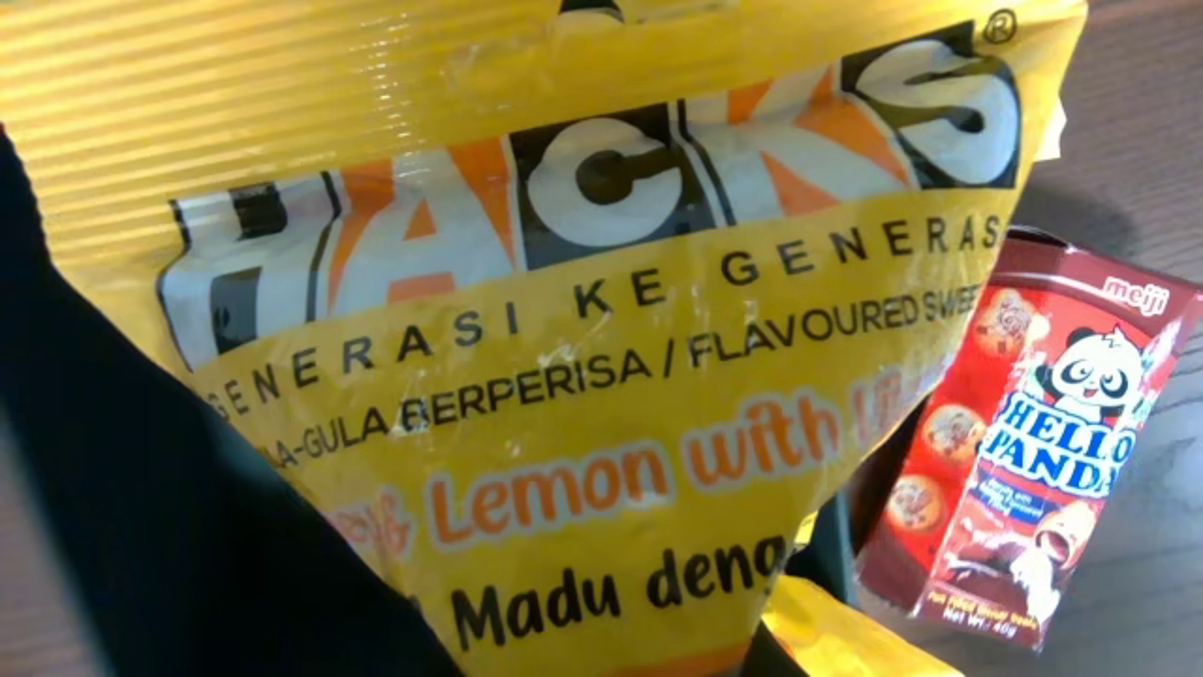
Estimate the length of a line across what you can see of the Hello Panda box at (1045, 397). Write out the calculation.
Physical span ≈ 13.8 cm
Opposite edges: (945, 621), (1107, 259)
Span in the image = √((1107 − 945)² + (621 − 259)²) = 397 px
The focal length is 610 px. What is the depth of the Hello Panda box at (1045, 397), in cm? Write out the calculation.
Distance from the camera = focal length × physical span / span in the image = 610 × 13.8 / 397 = 21.2 cm
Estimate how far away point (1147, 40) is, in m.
0.228
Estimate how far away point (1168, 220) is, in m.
0.245
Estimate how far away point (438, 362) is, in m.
0.062
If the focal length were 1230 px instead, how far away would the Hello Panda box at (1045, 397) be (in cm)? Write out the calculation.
Distance from the camera = focal length × physical span / span in the image = 1230 × 13.8 / 397 = 42.8 cm
